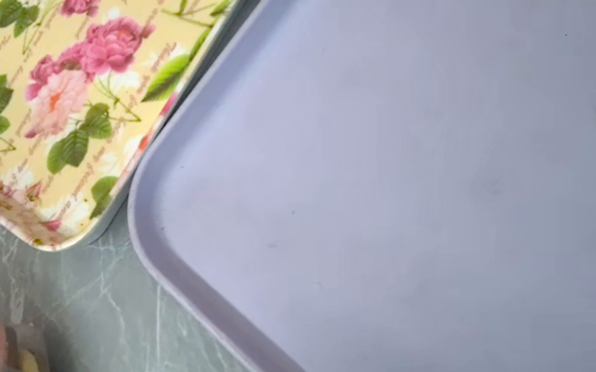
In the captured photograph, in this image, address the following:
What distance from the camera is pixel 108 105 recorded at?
0.723 feet

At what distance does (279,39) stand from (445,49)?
0.057m

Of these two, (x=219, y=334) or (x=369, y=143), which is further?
(x=369, y=143)

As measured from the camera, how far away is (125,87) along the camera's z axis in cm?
22.2

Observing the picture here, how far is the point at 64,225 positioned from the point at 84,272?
0.075 feet

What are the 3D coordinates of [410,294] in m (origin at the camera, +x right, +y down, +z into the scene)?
(0.030, 0.030, 0.169)

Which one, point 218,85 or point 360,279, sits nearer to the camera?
point 360,279

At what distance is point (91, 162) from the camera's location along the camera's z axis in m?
0.211

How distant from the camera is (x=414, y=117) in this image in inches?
7.52

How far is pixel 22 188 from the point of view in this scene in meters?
0.214

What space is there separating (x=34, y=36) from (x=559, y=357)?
247mm

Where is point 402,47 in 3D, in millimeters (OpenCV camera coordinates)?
(32, -44, 203)

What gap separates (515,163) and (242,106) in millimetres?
89

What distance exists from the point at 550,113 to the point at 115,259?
0.148 meters

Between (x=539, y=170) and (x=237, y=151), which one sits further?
(x=237, y=151)

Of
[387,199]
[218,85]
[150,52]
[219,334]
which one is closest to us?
[219,334]

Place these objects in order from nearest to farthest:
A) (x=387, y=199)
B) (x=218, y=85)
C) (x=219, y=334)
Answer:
(x=219, y=334) → (x=387, y=199) → (x=218, y=85)

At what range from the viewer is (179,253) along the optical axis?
18.6 cm

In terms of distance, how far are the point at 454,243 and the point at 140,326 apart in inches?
4.14

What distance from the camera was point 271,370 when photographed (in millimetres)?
159

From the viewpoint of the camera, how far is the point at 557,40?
0.192 metres

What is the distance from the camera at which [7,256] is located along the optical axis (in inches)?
8.06

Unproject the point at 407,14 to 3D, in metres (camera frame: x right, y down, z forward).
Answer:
(0.034, -0.055, 0.207)
